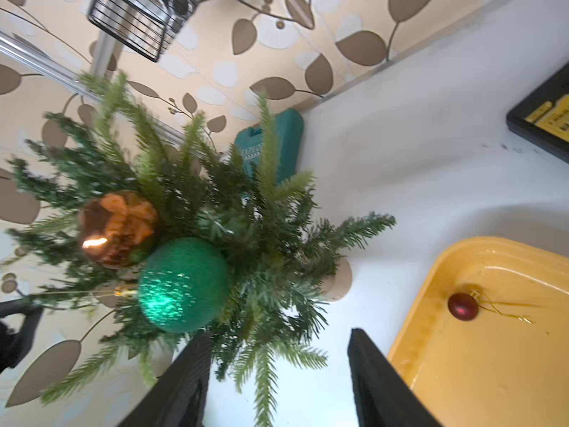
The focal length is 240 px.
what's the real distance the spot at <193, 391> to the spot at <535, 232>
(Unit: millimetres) 350 millimetres
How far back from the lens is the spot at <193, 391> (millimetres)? 87 millimetres
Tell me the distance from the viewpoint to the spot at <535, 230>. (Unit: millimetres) 266 millimetres
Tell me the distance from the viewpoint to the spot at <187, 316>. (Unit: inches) 5.6 inches
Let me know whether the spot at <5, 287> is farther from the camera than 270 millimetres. yes
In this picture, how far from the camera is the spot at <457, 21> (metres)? 0.395 metres
